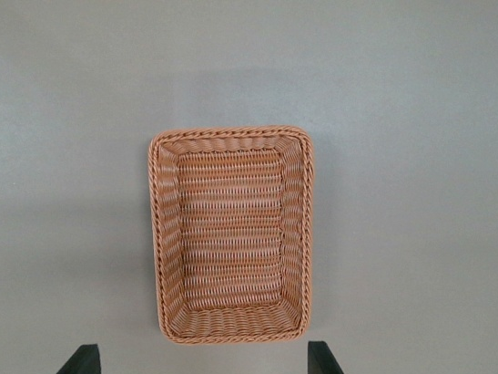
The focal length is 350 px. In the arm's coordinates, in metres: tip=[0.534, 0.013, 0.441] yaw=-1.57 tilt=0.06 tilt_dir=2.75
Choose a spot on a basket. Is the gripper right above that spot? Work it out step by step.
Basket: pixel (230, 187)
Spot straight below the gripper: (224, 211)
Offset right in the picture ≈ 0.011 m
Offset up in the picture ≈ 0.041 m
Picture right, in the arm's axes = (cos(yaw), sin(yaw)) = (cos(-1.57), sin(-1.57)) = (0.001, -1.000)
Picture up, in the arm's axes = (-sin(yaw), cos(yaw)) = (1.000, 0.001)
Move = offset right · picture right + offset up · picture up = 0.011 · (0.001, -1.000) + 0.041 · (1.000, 0.001) = (0.041, -0.011) m
Goal = tip + move = (0.534, 0.013) + (0.041, -0.011) = (0.575, 0.002) m
Distance to move = √(0.041² + (-0.011)²) = 0.042 m
Lined up (within 0.02 m)? 0.042 ≥ 0.02, so no
